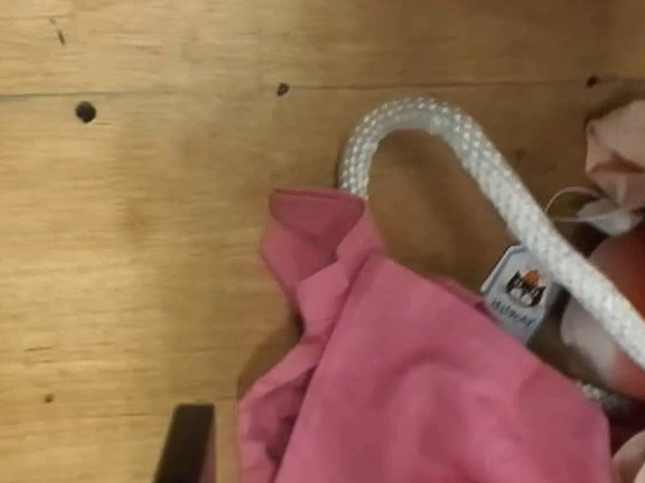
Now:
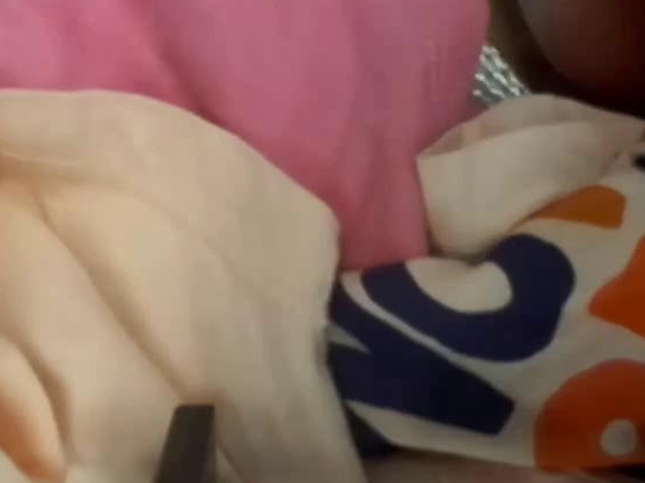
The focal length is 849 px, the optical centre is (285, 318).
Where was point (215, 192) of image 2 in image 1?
out of view
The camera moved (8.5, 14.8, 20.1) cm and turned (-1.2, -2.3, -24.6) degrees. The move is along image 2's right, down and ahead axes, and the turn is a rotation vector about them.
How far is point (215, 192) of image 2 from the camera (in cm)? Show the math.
In image 1: out of view, so can't triangulate
Estimated depth ≈ 15.7 cm
